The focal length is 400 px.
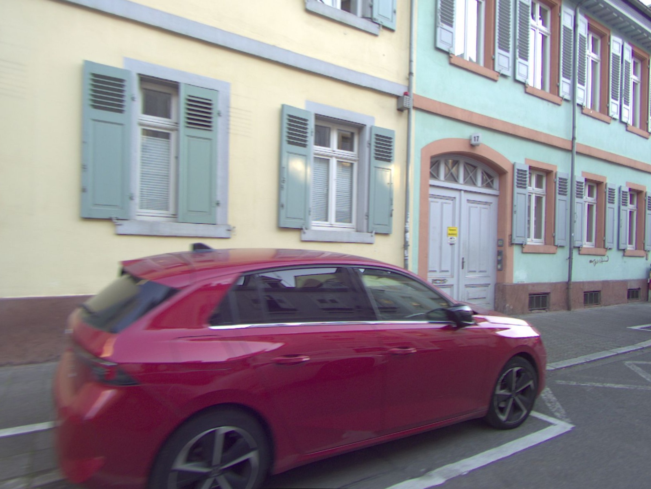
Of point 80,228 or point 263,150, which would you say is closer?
point 80,228

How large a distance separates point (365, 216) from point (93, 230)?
4202 millimetres

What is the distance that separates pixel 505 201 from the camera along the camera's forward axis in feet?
30.5

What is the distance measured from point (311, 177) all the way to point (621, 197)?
420 inches

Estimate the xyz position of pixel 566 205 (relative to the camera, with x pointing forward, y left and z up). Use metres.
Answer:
(10.74, -6.22, 0.98)

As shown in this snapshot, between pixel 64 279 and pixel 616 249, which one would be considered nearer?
pixel 64 279

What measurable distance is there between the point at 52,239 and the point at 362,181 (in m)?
4.64

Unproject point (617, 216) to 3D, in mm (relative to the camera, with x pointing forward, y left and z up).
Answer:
(12684, -8865, 808)

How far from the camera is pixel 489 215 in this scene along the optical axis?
30.9ft

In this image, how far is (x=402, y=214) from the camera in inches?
290

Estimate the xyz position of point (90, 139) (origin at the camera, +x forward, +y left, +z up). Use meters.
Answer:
(4.62, 2.79, 1.19)

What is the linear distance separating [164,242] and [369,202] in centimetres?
348

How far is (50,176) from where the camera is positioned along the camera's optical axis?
14.6ft

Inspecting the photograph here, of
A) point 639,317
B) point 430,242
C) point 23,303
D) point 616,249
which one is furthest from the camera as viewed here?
point 616,249

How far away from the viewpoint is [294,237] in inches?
246

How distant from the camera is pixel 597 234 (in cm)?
1173

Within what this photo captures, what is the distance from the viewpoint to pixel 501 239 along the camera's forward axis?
928 centimetres

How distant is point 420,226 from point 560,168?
17.3ft

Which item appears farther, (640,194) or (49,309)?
(640,194)

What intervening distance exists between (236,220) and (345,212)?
2232 millimetres

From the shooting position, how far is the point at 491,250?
941 cm

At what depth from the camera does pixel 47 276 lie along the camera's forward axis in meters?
4.42

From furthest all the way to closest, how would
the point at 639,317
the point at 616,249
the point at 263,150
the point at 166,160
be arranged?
the point at 616,249, the point at 639,317, the point at 263,150, the point at 166,160
